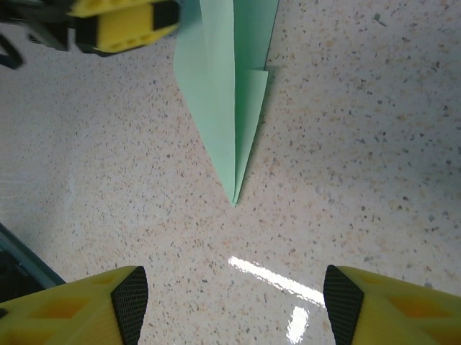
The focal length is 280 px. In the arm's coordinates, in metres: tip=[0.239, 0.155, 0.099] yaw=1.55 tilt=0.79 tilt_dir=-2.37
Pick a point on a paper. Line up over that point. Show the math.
Paper: pixel (225, 34)
Going straight down, the gripper lands at: (326, 240)
Offset right in the image ≈ -0.068 m
Offset up in the image ≈ 0.148 m
Image right, in the arm's axes = (cos(yaw), sin(yaw)) = (cos(1.55), sin(1.55)) = (0.021, 1.000)
Image up, in the arm's axes = (-sin(yaw), cos(yaw)) = (-1.000, 0.021)
Move = offset right × image right + offset up × image up = -0.068 × (0.021, 1.000) + 0.148 × (-1.000, 0.021) = (-0.149, -0.065) m
New position = tip + move = (0.239, 0.155) + (-0.149, -0.065) = (0.090, 0.090) m
Length of the move = √((-0.149)² + (-0.065)²) = 0.163 m
Lined up before moving (within 0.02 m)? 0.163 ≥ 0.02, so no
